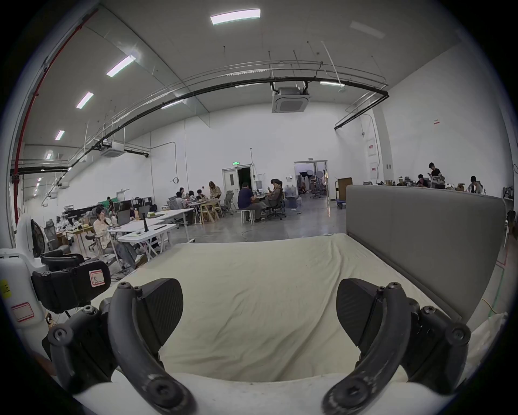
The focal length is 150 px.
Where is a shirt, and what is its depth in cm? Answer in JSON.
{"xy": [245, 195], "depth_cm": 418.7}
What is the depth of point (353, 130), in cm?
645.4
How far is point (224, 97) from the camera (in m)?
5.601
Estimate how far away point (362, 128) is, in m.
6.339
